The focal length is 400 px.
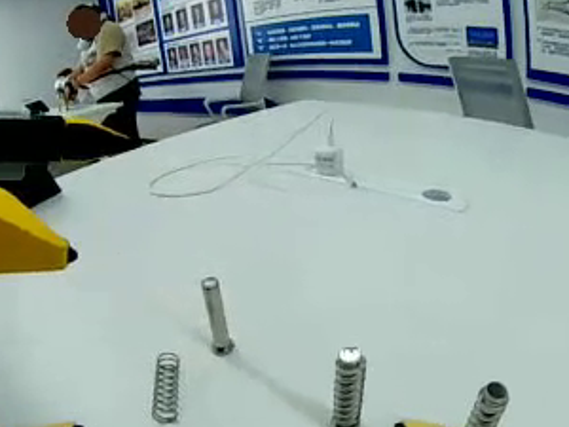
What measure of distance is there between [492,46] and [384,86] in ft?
2.397

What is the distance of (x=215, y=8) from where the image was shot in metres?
2.903

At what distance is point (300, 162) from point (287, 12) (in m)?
2.252

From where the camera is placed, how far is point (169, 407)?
0.715 feet

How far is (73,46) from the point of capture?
3895mm

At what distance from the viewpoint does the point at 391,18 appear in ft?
6.742

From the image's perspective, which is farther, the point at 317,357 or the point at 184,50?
the point at 184,50

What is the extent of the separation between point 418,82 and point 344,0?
676 mm

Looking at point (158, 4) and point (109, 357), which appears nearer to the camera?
point (109, 357)

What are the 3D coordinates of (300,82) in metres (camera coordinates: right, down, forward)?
(0.126, -0.916, 2.697)

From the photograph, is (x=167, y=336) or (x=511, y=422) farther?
(x=167, y=336)

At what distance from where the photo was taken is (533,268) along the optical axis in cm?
32.8

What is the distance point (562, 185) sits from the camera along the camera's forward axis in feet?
1.693

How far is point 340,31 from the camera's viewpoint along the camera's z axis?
7.606 ft

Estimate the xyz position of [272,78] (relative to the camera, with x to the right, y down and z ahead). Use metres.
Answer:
(-0.076, -1.001, 2.853)

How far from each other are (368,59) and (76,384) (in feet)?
7.853

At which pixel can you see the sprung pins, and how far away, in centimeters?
(348,389), 18.6 centimeters

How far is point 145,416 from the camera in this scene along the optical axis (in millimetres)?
213
